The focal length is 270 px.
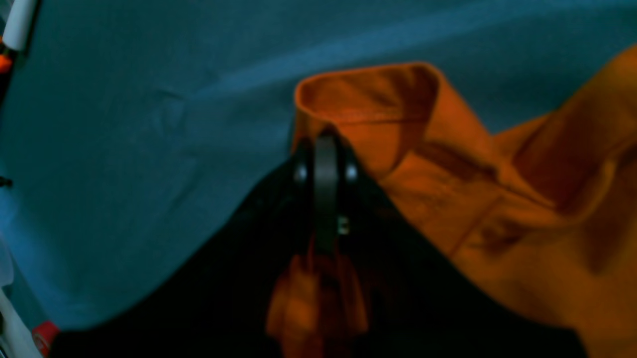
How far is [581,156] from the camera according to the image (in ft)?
0.269

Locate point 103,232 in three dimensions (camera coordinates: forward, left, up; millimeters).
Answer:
(174, 143, -33)

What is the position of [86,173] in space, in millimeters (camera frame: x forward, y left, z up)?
(164, 145, 5)

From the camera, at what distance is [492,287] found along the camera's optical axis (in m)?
0.099

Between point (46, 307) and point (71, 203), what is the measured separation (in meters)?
0.133

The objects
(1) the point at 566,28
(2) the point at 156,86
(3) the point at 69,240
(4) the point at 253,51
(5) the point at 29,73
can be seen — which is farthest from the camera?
(3) the point at 69,240

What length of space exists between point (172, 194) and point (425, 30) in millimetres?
138

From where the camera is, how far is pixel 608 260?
85 mm

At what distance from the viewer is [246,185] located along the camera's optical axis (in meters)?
0.125

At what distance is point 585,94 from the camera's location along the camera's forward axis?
0.077 metres

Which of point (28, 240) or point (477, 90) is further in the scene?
point (28, 240)

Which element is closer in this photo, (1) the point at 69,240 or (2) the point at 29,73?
(2) the point at 29,73

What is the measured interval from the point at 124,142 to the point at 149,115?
0.085ft

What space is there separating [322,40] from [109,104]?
123 millimetres

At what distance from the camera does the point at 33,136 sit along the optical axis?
17.3 cm

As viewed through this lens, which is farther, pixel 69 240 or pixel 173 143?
pixel 69 240

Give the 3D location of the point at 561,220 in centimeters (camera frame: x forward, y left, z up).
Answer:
(8.6, -7.6, -1.2)

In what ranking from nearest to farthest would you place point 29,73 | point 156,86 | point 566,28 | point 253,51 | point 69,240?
point 566,28 → point 253,51 → point 156,86 → point 29,73 → point 69,240

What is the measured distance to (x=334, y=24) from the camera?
0.314 ft

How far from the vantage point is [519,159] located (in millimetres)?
87

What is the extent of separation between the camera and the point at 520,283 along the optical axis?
95mm

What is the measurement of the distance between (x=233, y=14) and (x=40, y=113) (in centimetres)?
15.3

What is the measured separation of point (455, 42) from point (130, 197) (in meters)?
0.177
